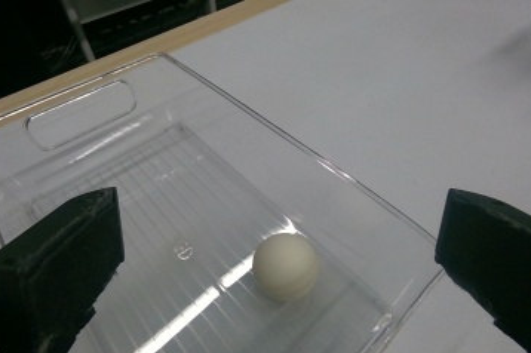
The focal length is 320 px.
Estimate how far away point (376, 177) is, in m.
0.283
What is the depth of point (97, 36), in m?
1.933
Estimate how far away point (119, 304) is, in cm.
21.6
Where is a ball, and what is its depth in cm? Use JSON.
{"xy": [287, 266], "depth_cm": 19.3}
